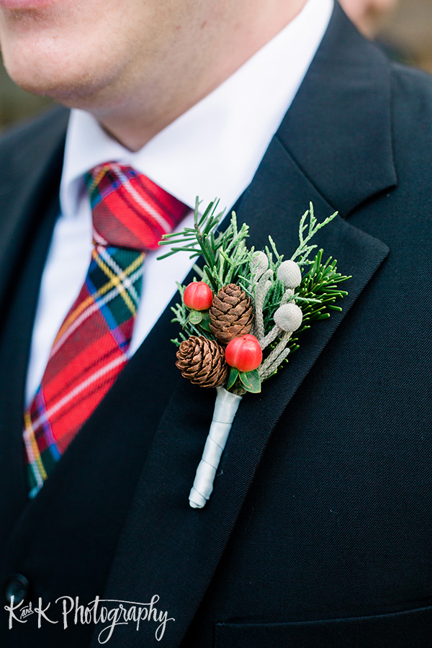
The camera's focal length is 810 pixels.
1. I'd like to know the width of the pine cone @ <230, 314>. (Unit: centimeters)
1.9
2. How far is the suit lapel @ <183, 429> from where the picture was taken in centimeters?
36.8
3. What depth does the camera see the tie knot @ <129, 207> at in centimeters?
43.7
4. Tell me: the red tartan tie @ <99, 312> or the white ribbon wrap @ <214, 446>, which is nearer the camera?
white ribbon wrap
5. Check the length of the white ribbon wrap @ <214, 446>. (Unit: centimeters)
5.2
